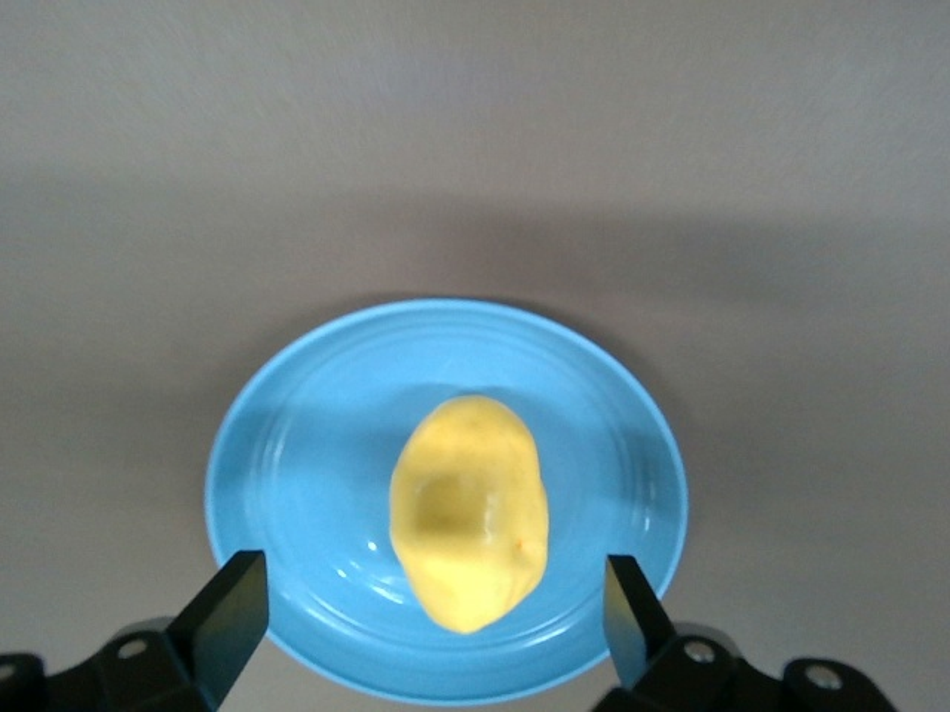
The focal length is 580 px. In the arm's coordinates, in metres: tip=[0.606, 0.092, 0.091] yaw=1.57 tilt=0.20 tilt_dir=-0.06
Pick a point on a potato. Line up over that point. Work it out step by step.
Potato: pixel (468, 508)
Where the gripper would land: (447, 498)
Offset right in the picture ≈ 0.007 m
Offset up in the picture ≈ -0.004 m
Picture right, in the arm's axes = (cos(yaw), sin(yaw)) = (cos(1.57), sin(1.57)) = (0.001, 1.000)
Picture up, in the arm's axes = (-sin(yaw), cos(yaw)) = (-1.000, 0.001)
Move = offset right × picture right + offset up × picture up = 0.007 × (0.001, 1.000) + (-0.004) × (-1.000, 0.001) = (0.004, 0.007) m
New position = tip + move = (0.606, 0.092) + (0.004, 0.007) = (0.610, 0.099) m
Distance to move = √(0.004² + 0.007²) = 0.008 m
Lined up to begin with (within 0.02 m)? 0.008 < 0.02, so yes
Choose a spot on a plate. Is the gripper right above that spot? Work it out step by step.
Plate: pixel (281, 475)
Where the gripper would land: (447, 498)
Offset right in the picture ≈ -0.074 m
Offset up in the picture ≈ -0.016 m (as if seen from straight overhead; perspective puts the point's pixel above the landing spot)
Picture right, in the arm's axes = (cos(yaw), sin(yaw)) = (cos(1.57), sin(1.57)) = (0.001, 1.000)
Picture up, in the arm's axes = (-sin(yaw), cos(yaw)) = (-1.000, 0.001)
Move = offset right × picture right + offset up × picture up = -0.074 × (0.001, 1.000) + (-0.016) × (-1.000, 0.001) = (0.016, -0.074) m
New position = tip + move = (0.606, 0.092) + (0.016, -0.074) = (0.622, 0.018) m
Distance to move = √(0.016² + (-0.074)²) = 0.076 m
Lined up (within 0.02 m)? 0.076 ≥ 0.02, so no
